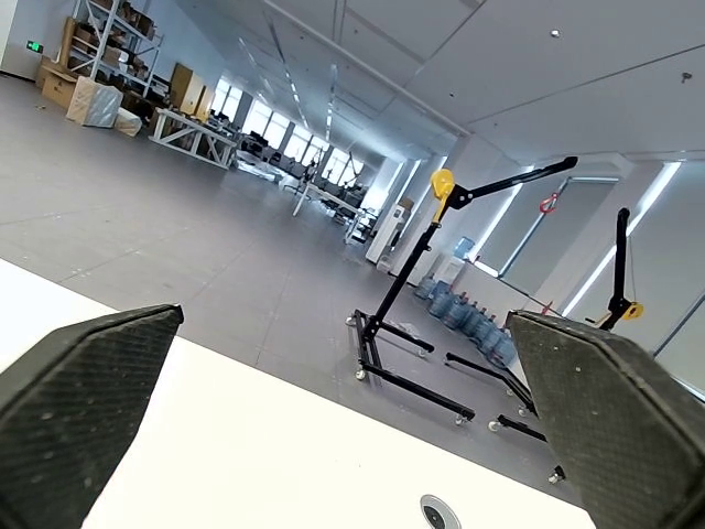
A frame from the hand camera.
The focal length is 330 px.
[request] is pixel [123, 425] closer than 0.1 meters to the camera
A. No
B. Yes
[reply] B. Yes
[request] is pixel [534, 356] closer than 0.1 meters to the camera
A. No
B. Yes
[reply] B. Yes
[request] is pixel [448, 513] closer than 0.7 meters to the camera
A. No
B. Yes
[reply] B. Yes
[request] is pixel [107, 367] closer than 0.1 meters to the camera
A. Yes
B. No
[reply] A. Yes
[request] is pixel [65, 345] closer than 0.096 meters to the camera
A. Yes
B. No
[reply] A. Yes
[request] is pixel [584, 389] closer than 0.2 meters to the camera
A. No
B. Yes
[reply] B. Yes
